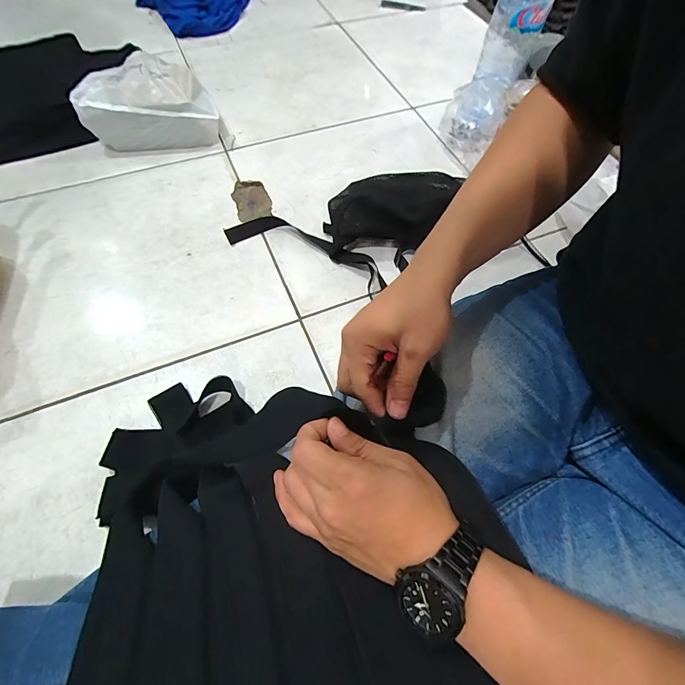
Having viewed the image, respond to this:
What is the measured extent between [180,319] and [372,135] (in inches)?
20.16

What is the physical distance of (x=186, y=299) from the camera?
0.54 meters

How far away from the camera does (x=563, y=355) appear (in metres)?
0.32

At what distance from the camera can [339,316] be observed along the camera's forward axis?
539 millimetres

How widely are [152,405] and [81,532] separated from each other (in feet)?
0.47

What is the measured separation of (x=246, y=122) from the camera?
2.435 feet

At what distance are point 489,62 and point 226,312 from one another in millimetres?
636

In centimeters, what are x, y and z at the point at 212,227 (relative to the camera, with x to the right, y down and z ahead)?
(-21.0, -18.5, 61.5)

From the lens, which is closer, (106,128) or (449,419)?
(449,419)

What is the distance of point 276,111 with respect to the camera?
762mm

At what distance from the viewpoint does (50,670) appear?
0.798 feet

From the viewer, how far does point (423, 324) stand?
279 mm

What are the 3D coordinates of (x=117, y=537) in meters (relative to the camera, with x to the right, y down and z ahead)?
(-0.199, 0.173, 0.339)

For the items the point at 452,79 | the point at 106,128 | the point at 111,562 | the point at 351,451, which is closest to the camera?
the point at 351,451

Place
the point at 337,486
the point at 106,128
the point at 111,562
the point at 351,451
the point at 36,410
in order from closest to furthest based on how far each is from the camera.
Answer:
the point at 337,486 → the point at 351,451 → the point at 111,562 → the point at 36,410 → the point at 106,128

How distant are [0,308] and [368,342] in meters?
0.55

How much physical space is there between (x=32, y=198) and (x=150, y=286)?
0.29 meters

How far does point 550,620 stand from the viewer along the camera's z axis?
20.7 centimetres

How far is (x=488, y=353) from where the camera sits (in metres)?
0.34

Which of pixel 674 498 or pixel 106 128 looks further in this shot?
pixel 106 128

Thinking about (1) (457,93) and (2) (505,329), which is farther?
(1) (457,93)

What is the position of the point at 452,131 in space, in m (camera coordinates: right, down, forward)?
(0.203, -0.392, 0.709)

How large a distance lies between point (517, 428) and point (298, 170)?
0.57m
